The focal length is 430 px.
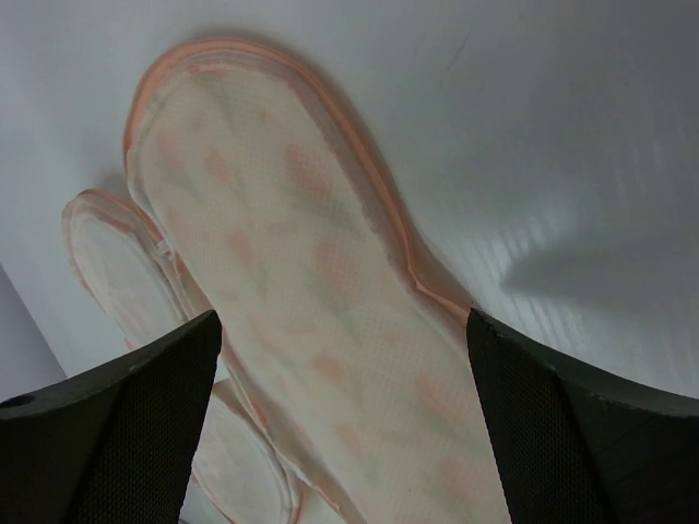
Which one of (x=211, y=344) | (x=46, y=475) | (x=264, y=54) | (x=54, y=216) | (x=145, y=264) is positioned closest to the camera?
(x=46, y=475)

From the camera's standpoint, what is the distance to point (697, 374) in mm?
131

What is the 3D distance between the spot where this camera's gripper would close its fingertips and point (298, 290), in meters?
0.08

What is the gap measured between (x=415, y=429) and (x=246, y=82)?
18.7 centimetres

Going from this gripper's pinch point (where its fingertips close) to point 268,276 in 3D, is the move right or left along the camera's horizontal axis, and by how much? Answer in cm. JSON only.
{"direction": "left", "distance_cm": 4.1}

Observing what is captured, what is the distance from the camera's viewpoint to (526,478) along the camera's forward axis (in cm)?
10.4

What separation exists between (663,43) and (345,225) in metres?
0.13

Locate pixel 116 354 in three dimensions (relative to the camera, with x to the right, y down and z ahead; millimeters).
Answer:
(-282, 111, 518)

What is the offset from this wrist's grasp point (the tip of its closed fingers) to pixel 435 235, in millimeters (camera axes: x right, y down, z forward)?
(37, -32, 21)

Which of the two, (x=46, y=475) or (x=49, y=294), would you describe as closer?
(x=46, y=475)

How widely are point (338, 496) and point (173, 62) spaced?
289 mm

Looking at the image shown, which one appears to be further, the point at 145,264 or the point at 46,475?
the point at 145,264

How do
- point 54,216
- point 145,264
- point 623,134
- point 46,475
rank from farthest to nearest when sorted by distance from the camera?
point 54,216 → point 145,264 → point 623,134 → point 46,475

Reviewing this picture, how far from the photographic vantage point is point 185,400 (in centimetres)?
11.8

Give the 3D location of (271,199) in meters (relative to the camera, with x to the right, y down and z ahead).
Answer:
(-0.039, -0.033, 0.218)

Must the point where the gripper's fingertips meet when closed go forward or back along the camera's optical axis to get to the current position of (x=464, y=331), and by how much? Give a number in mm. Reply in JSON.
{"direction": "forward", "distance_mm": 29}

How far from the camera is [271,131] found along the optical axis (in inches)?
8.02

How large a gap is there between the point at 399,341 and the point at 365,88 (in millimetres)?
113

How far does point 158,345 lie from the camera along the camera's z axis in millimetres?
113

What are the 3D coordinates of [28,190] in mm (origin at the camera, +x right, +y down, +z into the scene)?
(-369, -84, 489)

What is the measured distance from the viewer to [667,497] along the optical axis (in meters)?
0.06

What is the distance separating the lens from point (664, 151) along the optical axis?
11.5cm

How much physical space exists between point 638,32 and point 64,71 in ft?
1.19

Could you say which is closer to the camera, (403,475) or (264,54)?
(264,54)

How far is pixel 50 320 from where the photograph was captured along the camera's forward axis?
0.68 meters

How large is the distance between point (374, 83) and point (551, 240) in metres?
0.09

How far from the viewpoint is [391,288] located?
193 mm
